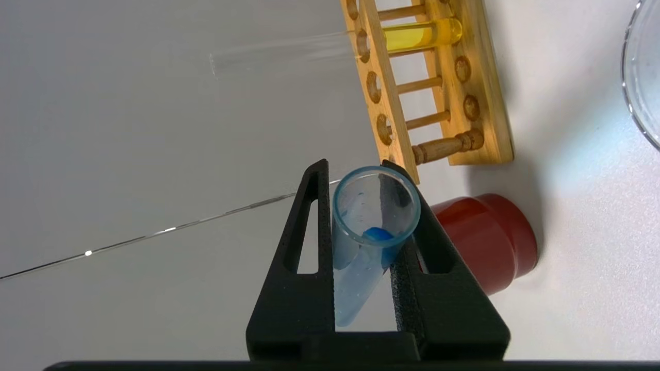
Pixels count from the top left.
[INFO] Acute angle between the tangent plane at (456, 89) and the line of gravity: 86°
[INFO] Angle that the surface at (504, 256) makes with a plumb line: 3°
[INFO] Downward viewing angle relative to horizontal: 12°
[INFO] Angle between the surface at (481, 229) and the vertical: 3°
